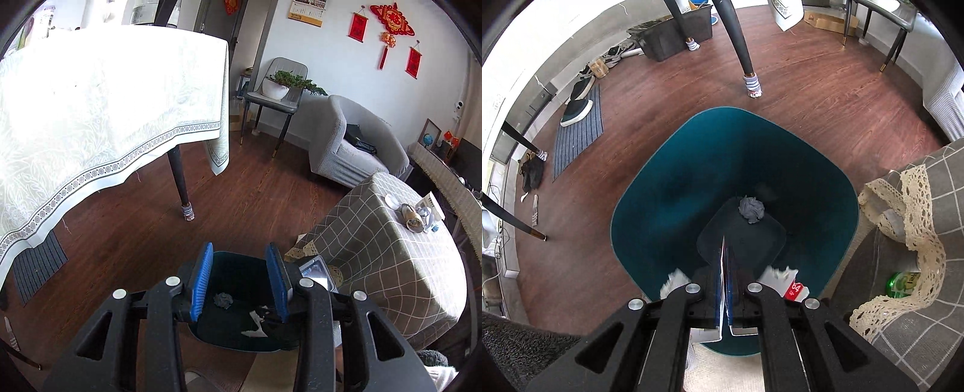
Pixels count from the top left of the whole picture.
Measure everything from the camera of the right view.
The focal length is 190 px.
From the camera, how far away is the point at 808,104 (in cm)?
52.0

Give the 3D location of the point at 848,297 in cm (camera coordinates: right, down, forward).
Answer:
(23.2, 17.3, 25.0)

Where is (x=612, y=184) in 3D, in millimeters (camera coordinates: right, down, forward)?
(-365, -63, 538)

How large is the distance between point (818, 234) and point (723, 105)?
1.672 ft

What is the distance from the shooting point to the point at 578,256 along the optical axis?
1.606ft

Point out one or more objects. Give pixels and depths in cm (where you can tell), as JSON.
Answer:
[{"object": "green bottle", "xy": [902, 283]}, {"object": "grey crumpled wad", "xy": [751, 209], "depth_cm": 41.1}, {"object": "torn white paper package", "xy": [783, 277]}, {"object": "teal trash bin", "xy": [669, 196], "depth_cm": 26.0}]

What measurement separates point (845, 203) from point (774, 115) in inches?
17.80

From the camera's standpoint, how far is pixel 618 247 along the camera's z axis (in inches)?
6.89

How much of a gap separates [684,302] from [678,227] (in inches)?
10.78

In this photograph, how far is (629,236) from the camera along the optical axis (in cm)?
20.2

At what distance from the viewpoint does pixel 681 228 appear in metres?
0.349

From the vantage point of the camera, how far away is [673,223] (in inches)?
12.31

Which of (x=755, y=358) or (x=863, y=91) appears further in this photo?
(x=863, y=91)

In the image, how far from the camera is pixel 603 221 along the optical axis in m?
0.508

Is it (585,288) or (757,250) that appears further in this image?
(585,288)

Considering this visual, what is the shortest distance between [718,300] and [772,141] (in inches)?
7.57

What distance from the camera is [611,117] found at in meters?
0.641

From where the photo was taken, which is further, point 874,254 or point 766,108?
point 766,108
